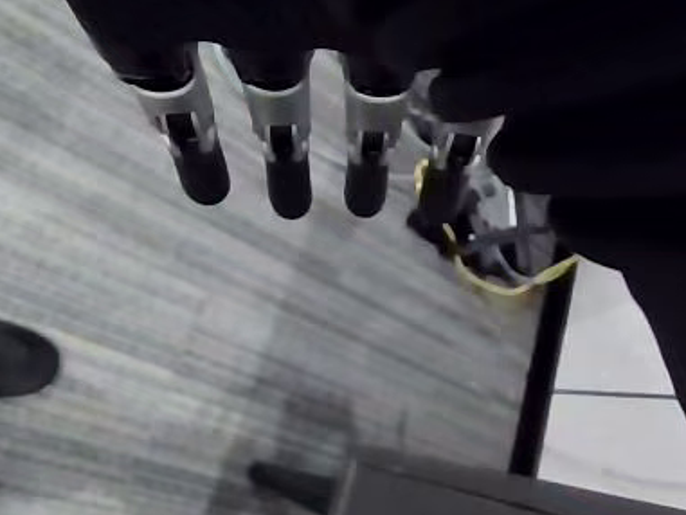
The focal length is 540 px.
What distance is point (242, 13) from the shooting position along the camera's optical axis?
0.07 m

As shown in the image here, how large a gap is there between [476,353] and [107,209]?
55.6 cm

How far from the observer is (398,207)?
0.79 metres

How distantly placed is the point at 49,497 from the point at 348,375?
1.177 feet

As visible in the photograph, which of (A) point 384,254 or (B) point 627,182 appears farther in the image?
(A) point 384,254

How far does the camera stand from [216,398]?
23.62 inches

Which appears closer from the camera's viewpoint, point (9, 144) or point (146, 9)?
point (146, 9)

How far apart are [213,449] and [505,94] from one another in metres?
0.60

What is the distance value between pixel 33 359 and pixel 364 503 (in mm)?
337

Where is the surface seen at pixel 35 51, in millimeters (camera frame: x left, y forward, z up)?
(310, 570, 205)

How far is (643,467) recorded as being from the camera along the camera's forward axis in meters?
0.67

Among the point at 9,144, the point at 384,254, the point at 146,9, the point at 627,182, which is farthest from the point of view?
the point at 384,254

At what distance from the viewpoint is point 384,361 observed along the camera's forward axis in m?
0.73

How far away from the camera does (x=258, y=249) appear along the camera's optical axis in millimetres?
660

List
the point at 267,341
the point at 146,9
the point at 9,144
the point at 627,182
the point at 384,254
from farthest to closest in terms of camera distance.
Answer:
the point at 384,254 > the point at 267,341 > the point at 9,144 > the point at 146,9 > the point at 627,182

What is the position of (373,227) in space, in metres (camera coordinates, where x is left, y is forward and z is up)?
(-0.044, 0.758, 0.040)

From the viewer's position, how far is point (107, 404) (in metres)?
0.54

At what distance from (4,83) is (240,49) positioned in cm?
58.5

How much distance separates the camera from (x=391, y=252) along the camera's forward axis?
0.77 metres

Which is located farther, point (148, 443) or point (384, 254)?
point (384, 254)

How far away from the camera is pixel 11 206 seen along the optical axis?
0.53 metres

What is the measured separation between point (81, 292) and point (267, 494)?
0.31 metres

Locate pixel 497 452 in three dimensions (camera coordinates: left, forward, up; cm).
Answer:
(-24.4, 81.7, -30.7)
